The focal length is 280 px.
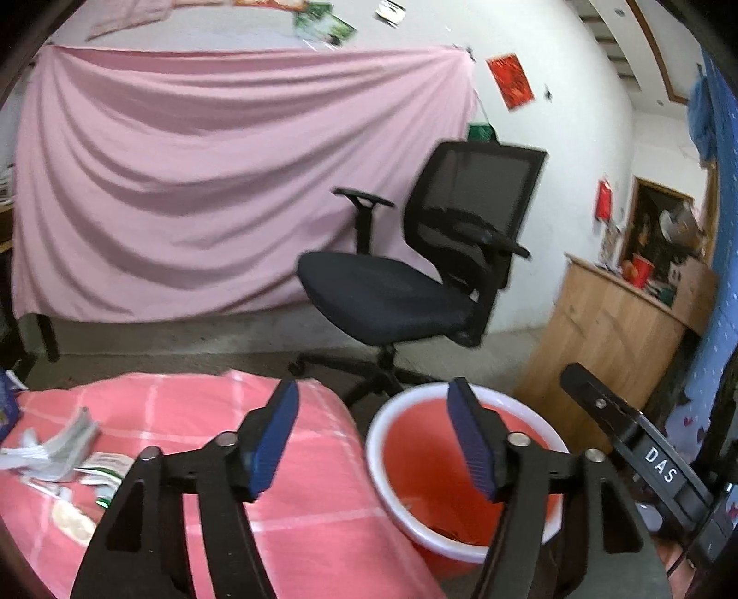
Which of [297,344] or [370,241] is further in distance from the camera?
[297,344]

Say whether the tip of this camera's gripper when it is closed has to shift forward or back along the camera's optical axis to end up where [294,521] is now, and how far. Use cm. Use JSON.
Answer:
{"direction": "forward", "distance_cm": 3.5}

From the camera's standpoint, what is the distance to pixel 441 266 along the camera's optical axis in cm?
92.5

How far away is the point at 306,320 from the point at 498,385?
971 millimetres

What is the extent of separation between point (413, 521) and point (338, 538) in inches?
3.05

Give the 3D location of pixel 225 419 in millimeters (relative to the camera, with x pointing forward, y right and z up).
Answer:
(248, -149, -111)

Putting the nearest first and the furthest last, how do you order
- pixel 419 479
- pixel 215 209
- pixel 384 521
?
pixel 384 521 < pixel 419 479 < pixel 215 209

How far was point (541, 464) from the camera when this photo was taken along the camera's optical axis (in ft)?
0.204

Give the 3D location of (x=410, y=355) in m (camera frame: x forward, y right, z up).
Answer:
(1.370, 0.198, -0.216)

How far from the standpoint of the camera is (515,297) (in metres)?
1.776

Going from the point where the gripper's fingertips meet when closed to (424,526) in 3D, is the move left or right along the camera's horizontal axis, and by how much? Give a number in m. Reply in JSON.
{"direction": "right", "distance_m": 0.049}

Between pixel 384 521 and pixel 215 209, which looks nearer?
pixel 384 521

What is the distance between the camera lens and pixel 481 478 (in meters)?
0.074

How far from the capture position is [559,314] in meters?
0.664

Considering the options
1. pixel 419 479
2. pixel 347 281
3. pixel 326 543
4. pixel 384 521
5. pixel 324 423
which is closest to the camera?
pixel 326 543

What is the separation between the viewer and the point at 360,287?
634 mm

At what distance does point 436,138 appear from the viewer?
0.960 metres

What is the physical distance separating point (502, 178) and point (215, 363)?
1.208 m

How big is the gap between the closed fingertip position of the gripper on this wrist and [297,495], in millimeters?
142

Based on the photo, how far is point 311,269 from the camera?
0.725 metres

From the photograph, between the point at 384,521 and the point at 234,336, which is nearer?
the point at 384,521

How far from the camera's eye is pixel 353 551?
5.94 inches

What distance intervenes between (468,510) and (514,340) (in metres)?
1.633

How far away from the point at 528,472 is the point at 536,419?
374mm

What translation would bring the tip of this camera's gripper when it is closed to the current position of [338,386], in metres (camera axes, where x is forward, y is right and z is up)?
(0.914, -0.121, -0.249)

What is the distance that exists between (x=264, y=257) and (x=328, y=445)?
0.793m

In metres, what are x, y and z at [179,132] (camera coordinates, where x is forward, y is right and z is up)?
(0.607, -0.607, 0.572)
